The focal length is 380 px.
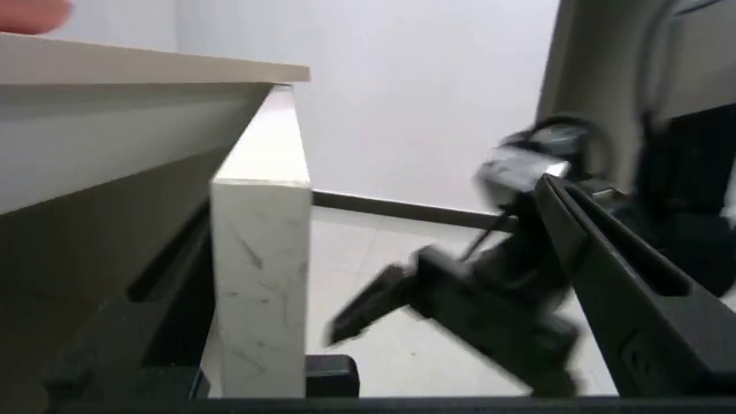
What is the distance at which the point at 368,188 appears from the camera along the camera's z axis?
6.222 feet

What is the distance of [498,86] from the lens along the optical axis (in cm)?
166.5

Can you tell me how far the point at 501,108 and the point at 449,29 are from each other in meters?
0.421

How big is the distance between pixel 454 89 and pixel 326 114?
2.002 ft

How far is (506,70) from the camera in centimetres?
164.2

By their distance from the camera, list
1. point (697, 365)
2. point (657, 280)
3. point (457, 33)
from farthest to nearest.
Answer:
point (457, 33)
point (657, 280)
point (697, 365)

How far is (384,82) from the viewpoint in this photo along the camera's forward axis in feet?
5.664

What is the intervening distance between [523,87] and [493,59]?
7.30 inches

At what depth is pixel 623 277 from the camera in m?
0.085

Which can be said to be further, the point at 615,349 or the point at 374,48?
the point at 374,48

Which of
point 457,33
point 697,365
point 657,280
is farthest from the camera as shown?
point 457,33

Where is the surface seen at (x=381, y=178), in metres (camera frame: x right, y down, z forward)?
(0.069, -0.150, 1.871)

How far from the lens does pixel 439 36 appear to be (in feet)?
5.356

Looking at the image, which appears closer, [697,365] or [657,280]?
[697,365]

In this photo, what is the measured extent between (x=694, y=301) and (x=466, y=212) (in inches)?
72.06

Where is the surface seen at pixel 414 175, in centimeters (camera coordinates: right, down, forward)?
(23.1, -16.4, 184.0)

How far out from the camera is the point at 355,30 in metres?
1.670

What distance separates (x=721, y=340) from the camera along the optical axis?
0.224 feet

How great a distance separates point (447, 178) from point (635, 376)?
1780mm

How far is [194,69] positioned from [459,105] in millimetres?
1640

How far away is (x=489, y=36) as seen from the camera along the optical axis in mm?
1608

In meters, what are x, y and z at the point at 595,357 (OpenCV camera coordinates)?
(0.570, 0.373, 0.923)

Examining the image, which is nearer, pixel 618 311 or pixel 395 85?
pixel 618 311
